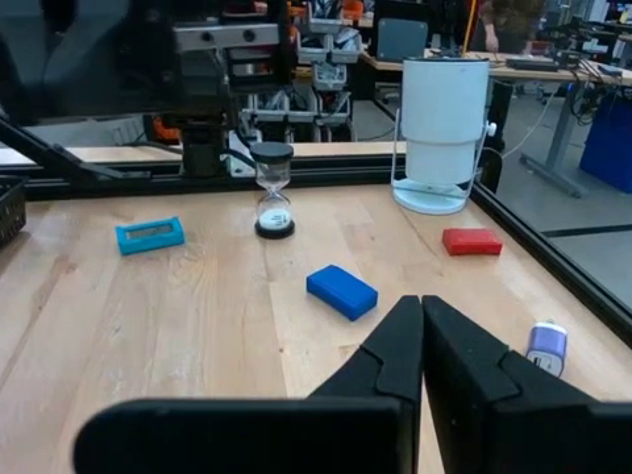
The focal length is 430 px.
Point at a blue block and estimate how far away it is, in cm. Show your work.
Pixel: (332, 285)
Edge pixels: (331, 305), (352, 275)
Span in the image = √((352 - 331)² + (305 - 275)²) = 37 px
True span ≈ 3.6 cm
Distance from the camera = focal length · true span / span in the image = 430 · 3.6 / 37 = 41.8 cm
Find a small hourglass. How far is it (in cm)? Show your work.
Pixel: (271, 153)
Edge pixels: (271, 142), (273, 238)
Span in the image = √((273 - 271)² + (238 - 142)²) = 96 px
True span ≈ 10.7 cm
Distance from the camera = focal length · true span / span in the image = 430 · 10.7 / 96 = 47.9 cm
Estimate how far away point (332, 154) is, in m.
0.714
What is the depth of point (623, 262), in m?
2.094
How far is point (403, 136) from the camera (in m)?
0.554
